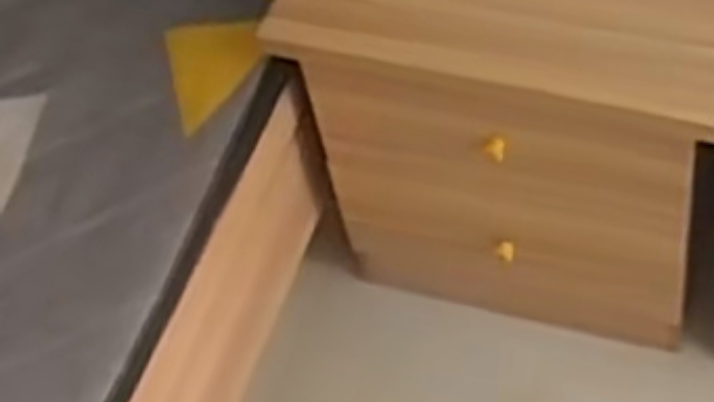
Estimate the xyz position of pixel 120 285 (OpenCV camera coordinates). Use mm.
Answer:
(-216, 78, 1272)

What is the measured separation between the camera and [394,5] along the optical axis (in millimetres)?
1394

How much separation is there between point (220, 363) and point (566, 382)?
1.479 ft

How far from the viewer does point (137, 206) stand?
4.364 feet

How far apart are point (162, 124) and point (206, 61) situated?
7.8 cm

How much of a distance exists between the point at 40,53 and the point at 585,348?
72.5 centimetres

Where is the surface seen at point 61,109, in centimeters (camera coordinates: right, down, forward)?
(-30.1, -9.4, 142.4)

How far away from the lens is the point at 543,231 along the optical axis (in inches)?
57.94

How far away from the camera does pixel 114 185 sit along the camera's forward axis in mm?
1357

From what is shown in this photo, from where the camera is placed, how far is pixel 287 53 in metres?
1.379

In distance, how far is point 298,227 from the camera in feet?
5.136

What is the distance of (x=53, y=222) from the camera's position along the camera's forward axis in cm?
134.0

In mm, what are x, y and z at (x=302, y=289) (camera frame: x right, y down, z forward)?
(-67, 112, 1718)

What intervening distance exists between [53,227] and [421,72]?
39.5 centimetres

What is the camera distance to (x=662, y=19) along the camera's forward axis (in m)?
1.399

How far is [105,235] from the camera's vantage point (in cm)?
131.1
